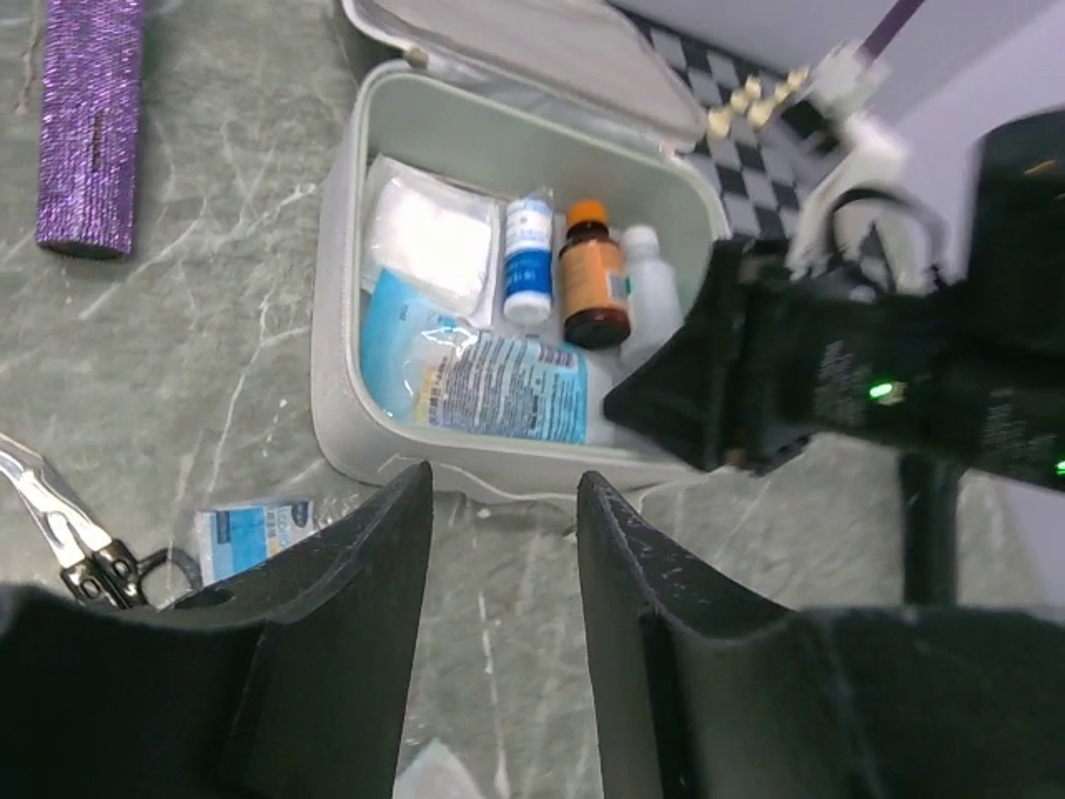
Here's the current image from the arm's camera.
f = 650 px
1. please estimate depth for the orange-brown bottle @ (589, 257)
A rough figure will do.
Approx. 0.43 meters.
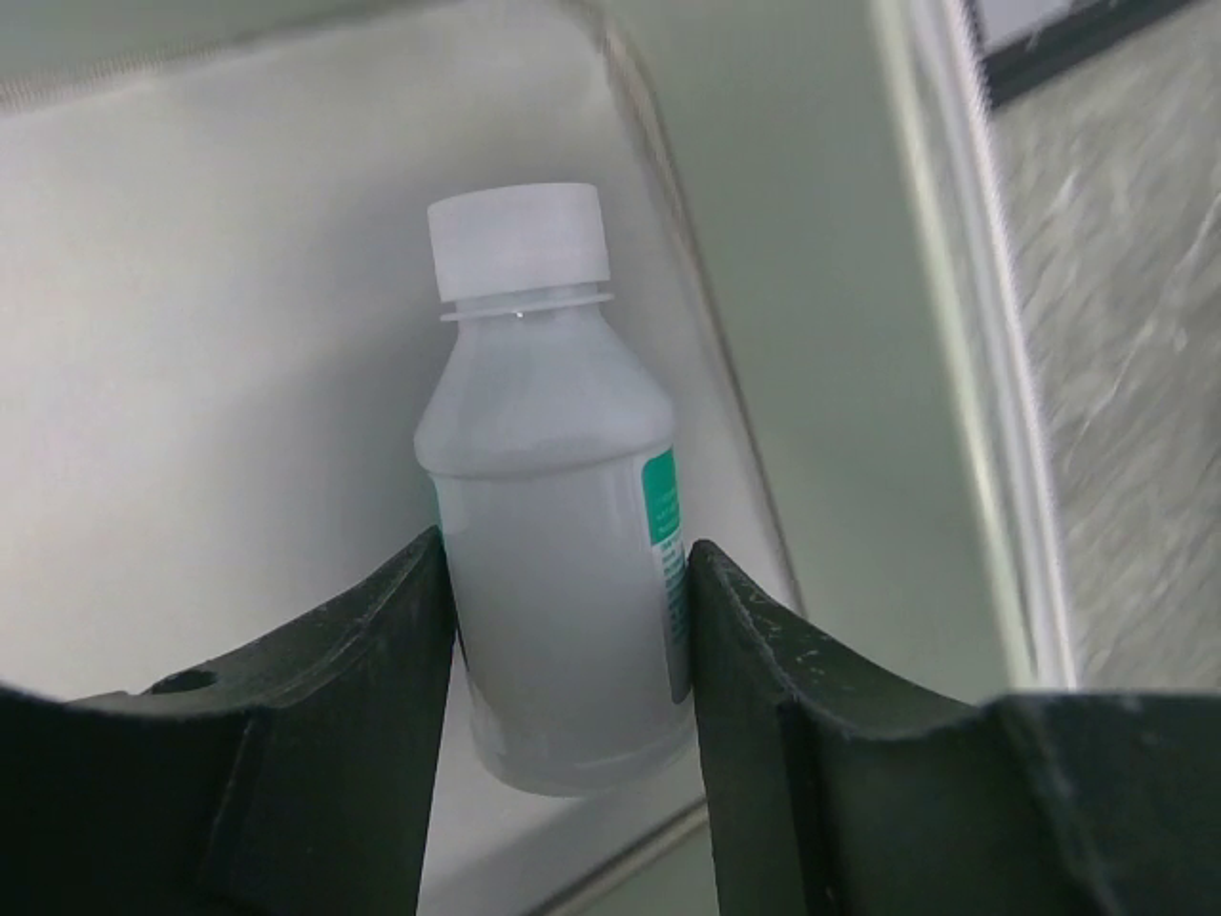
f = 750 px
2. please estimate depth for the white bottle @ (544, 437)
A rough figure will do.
Approx. 0.11 meters.
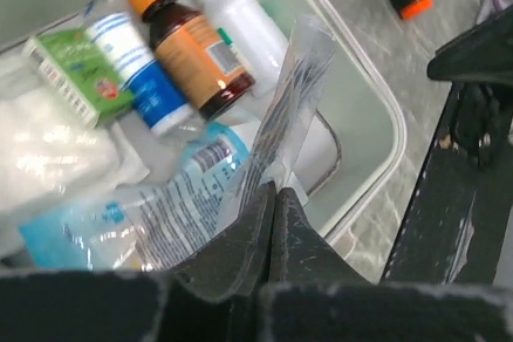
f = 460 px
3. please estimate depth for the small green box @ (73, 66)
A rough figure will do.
Approx. 0.27 meters.
